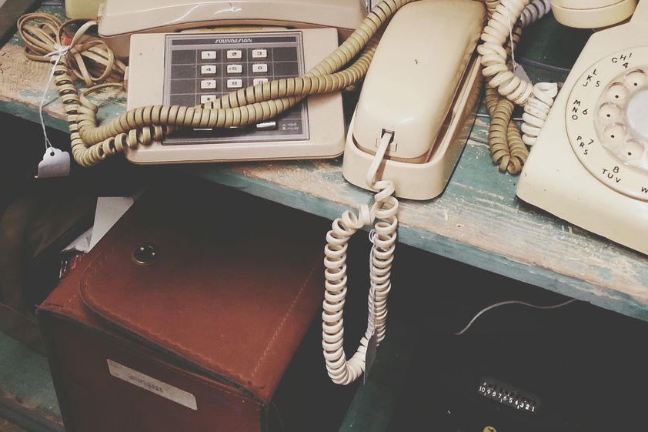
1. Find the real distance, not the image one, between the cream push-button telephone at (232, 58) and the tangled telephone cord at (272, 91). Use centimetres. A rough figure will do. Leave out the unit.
7
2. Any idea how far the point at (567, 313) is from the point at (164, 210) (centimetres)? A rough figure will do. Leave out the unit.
47
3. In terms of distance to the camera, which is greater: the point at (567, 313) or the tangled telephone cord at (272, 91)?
point at (567, 313)
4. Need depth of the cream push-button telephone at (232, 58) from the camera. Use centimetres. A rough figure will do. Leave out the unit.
81
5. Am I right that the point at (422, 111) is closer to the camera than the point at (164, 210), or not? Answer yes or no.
Yes
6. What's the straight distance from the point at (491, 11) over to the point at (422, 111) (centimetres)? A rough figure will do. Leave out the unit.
14
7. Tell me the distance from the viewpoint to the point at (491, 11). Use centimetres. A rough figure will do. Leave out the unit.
81
